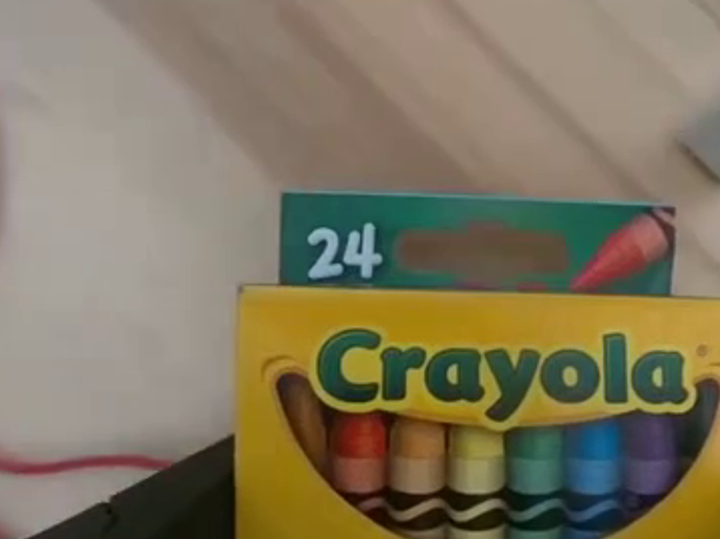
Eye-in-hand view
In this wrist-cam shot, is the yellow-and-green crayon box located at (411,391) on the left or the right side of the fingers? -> left
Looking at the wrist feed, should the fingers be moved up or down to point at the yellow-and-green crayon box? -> up
